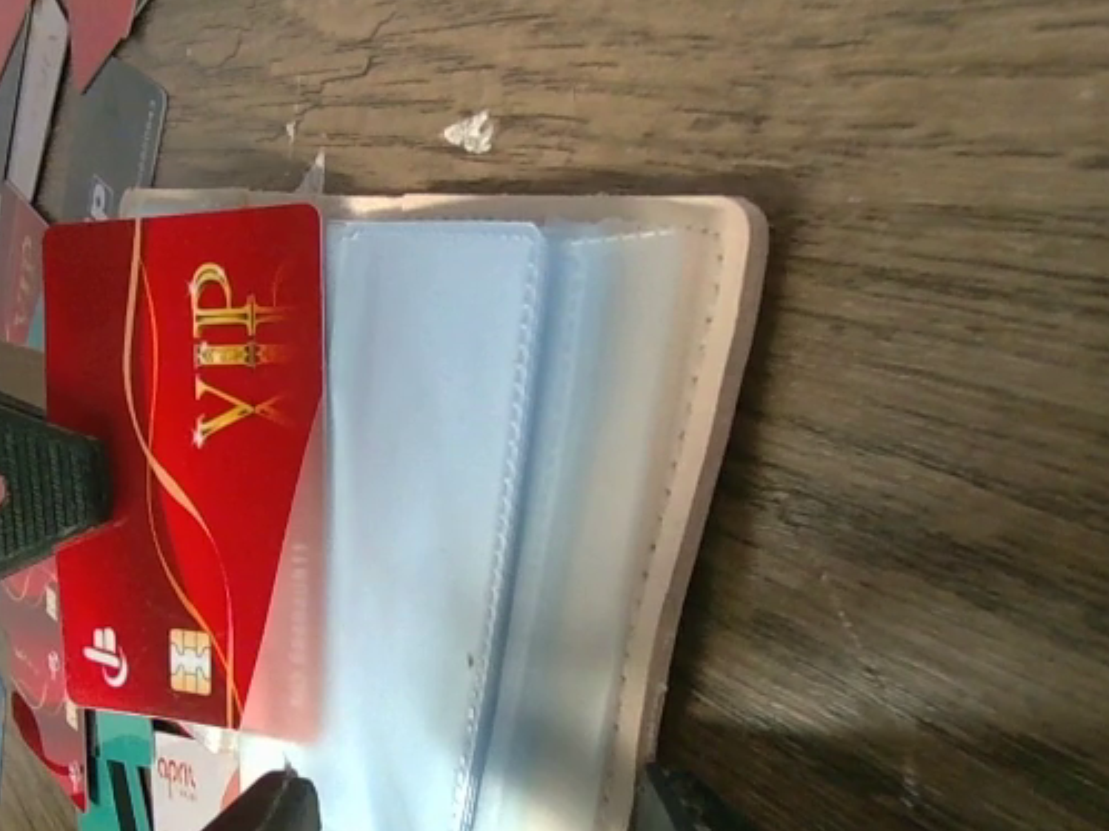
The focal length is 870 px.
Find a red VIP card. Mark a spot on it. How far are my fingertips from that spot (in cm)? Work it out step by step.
Where the fingertips would meet: at (478, 824), depth ≈ 9.5 cm
Red VIP card: at (185, 321), depth ≈ 13.9 cm
Ahead = object depth - fingertip depth = 13.9 - 9.5 = 4.4 cm
Right of the fingertips ≈ -4.6 cm
Down from the fingertips ≈ -6.5 cm
Total distance = √(ahead² + right² + down²) = √(4.4² + (-4.6)² + (-6.5)²) = 9.1 cm
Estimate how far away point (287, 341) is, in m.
0.133
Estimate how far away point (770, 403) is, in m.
0.087
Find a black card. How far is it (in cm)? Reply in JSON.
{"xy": [121, 112], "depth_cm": 20.5}
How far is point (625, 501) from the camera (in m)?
0.093
